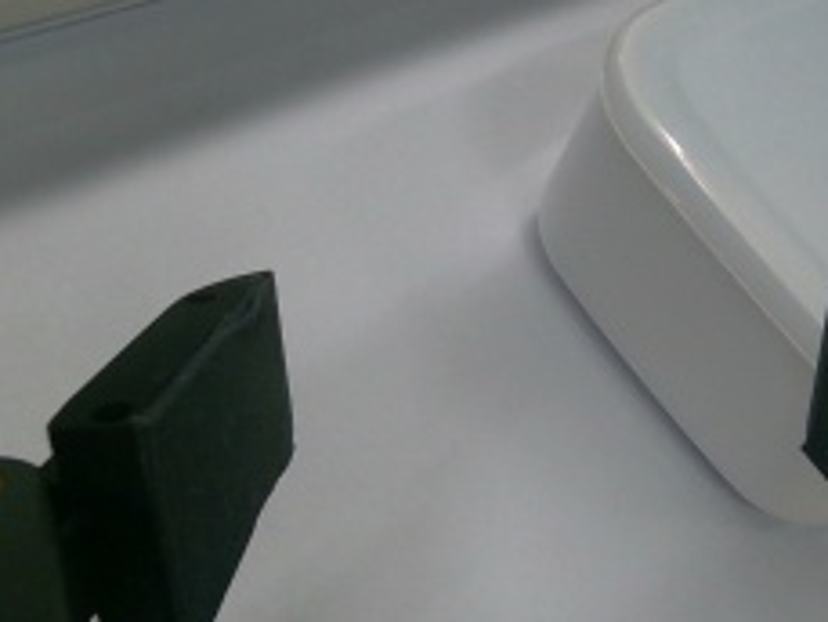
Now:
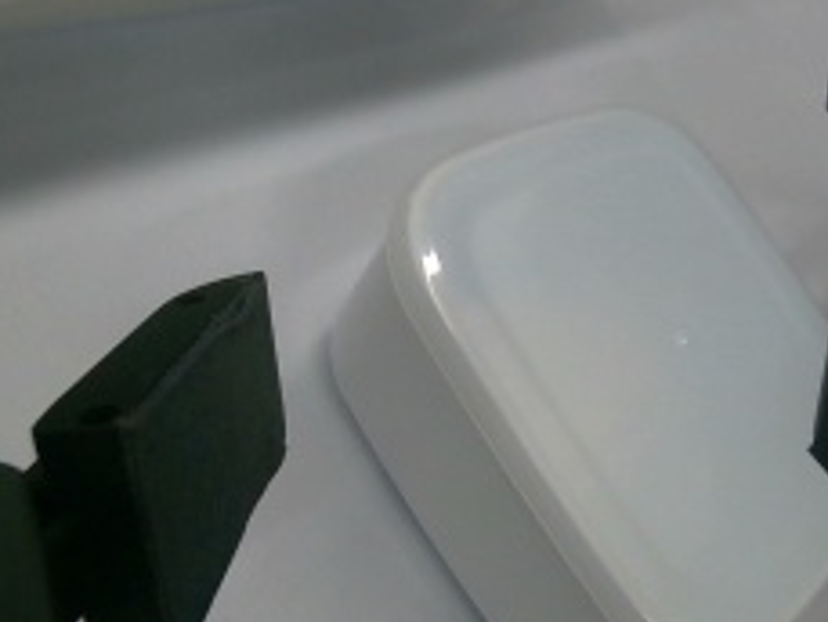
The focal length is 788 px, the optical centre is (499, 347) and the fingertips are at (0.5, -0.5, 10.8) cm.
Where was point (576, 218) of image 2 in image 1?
[778, 56]
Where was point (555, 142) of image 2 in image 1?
out of view
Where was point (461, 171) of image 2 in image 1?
[661, 19]
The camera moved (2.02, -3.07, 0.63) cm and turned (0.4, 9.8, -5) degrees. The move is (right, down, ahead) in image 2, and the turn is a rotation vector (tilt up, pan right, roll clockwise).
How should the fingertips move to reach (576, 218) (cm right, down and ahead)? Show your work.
In image 1: (778, 56)
Lens distortion: small
Without the rotation = (778, 56) rotated by (-0.4, -9.8, 5) degrees = (656, 94)
Parallax in y = 94 - 218 = -124 px
Pixels from centre = 94 - 347 = -253 px
Depth = (focal length × move down - pixels from centre × move ahead) / parallax = (788 × (-3.07) - (-253) × 0.63) / (-124) = (-2419.16 - (-159.39)) / (-124) = -2259.77 / (-124) = 18.2 cm
Right of the camera = (x - centre x) × depth / focal length = (576 - 499) × 18.2 / 788 = 1.8 cm
Down from the camera = (y - centre y) × depth / focal length = (218 - 347) × 18.2 / 788 = -3.0 cm
Offset = (right, down, depth) - fingertips = (1.8, -3.0, 18.2) - (0.5, -0.5, 10.8) = (1.3, -2.5, 7.4) cm
Between the fingers? no
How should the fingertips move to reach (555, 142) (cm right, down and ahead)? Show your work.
In image 1: out of view, so can't triangulate
Estimated depth ≈ 18.7 cm
Right of the camera = (x - centre x) × depth / focal length = (555 - 499) × 18.7 / 788 = 1.3 cm
Down from the camera = (y - centre y) × depth / focal length = (142 - 347) × 18.7 / 788 = -4.9 cm
Offset = (right, down, depth) - fingertips = (1.3, -4.9, 18.7) - (0.5, -0.5, 10.8) = (0.8, -4.4, 7.9) cm
Between the fingers? no
